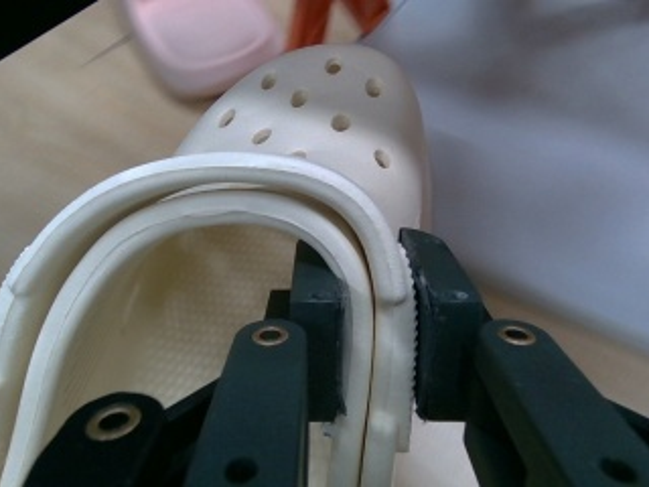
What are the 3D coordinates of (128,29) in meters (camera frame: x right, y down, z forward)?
(-0.158, -0.173, 0.357)

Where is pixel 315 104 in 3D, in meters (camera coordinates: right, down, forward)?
(-0.003, -0.048, 0.151)

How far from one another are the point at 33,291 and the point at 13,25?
429 millimetres

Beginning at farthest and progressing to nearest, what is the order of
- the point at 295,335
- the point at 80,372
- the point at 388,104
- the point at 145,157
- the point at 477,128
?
1. the point at 145,157
2. the point at 477,128
3. the point at 388,104
4. the point at 80,372
5. the point at 295,335

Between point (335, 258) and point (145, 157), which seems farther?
point (145, 157)

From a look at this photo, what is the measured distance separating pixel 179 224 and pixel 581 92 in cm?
25.5

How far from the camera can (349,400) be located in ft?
0.262

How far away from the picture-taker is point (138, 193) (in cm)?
8.4

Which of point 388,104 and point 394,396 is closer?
point 394,396

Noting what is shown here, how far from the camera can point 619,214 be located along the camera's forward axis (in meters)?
0.201

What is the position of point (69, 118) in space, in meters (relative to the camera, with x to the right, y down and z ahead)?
(-0.174, -0.085, 0.303)

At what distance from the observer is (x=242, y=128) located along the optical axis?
0.143 metres

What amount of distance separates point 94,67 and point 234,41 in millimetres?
127

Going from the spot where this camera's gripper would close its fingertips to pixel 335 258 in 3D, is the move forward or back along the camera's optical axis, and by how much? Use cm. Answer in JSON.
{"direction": "back", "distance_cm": 2.7}

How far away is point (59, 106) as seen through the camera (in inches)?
12.27

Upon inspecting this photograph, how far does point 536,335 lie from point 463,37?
0.899 feet

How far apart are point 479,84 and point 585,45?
0.249ft

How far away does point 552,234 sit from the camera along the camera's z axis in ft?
0.658

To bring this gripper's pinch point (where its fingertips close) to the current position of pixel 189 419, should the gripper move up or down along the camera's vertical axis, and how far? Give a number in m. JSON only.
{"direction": "down", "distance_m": 0.020}

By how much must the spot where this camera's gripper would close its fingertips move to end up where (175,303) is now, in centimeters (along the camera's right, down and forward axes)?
(-6.0, 1.3, 3.5)

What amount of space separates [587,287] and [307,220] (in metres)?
0.153

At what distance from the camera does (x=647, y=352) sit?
0.174 meters

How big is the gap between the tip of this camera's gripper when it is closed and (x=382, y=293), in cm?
3.1

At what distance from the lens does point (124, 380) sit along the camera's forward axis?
0.129 meters

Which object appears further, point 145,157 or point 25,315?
point 145,157

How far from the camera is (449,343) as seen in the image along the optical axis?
76 millimetres

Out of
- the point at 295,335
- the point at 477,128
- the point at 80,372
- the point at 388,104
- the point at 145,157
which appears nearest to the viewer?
the point at 295,335
